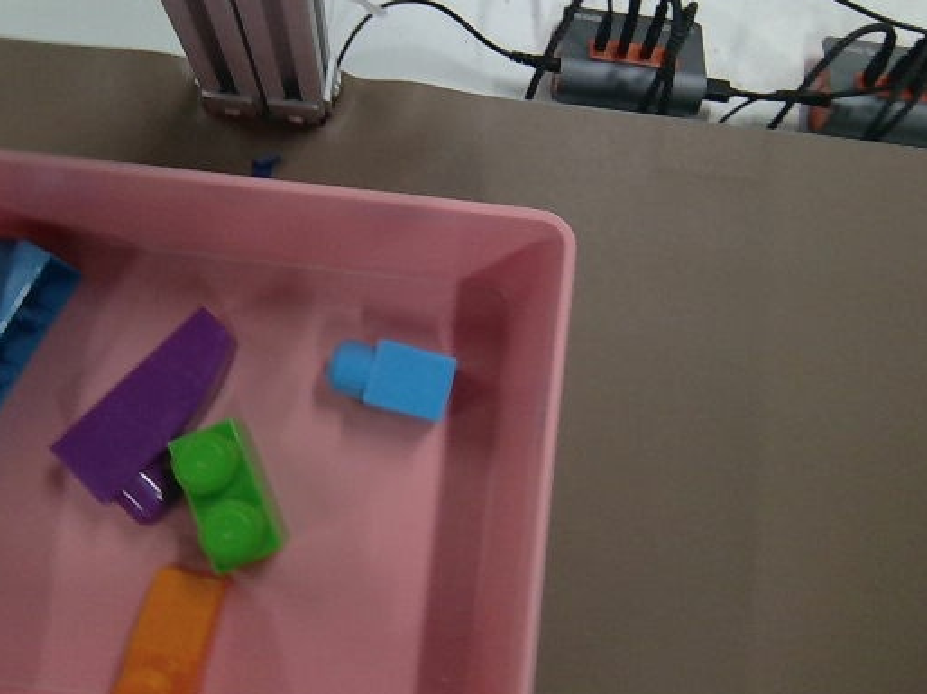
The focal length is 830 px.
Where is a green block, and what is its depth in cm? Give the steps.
Pixel: (215, 467)
Edge pixels: (202, 429), (251, 561)
Apparent size = √((251 − 202)² + (561 − 429)²) = 141 px
Actual size ≈ 6.4 cm
Distance = focal length × actual size / apparent size = 830 × 6.4 / 141 = 37.7 cm
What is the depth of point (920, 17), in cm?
58.1
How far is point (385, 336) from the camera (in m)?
0.425
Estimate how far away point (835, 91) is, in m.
0.539
